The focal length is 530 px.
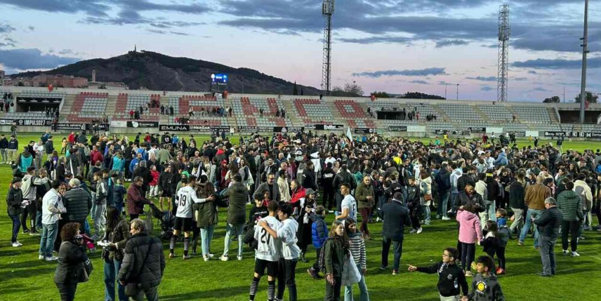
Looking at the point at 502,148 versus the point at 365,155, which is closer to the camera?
the point at 365,155

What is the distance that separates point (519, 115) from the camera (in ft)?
234

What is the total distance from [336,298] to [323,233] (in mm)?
1334

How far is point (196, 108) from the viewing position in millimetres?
63969

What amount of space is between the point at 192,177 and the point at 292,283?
3363mm

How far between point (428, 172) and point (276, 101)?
54.0 m

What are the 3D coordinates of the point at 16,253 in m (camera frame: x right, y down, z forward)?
(-5.82, 2.11, 10.84)

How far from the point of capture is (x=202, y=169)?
15367mm

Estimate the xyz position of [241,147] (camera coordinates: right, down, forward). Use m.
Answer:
(-2.32, -0.13, 20.72)

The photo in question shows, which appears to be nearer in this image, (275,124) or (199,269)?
(199,269)

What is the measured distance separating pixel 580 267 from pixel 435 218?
5.21m

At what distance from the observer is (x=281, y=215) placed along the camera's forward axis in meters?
7.85

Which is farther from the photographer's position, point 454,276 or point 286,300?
point 286,300

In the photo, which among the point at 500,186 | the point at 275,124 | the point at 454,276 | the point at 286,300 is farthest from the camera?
the point at 275,124

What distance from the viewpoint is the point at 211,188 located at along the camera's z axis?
32.5 ft

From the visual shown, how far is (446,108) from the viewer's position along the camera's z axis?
236 feet

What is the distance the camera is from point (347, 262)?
7223mm

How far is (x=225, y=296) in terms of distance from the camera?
858 centimetres

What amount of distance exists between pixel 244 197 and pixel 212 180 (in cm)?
573

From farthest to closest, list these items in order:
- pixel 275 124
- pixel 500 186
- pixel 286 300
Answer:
pixel 275 124, pixel 500 186, pixel 286 300

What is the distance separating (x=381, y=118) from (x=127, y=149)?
5480 centimetres

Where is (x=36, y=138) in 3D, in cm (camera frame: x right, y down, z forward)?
(-2007, -89, 4019)

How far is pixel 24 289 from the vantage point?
878 cm
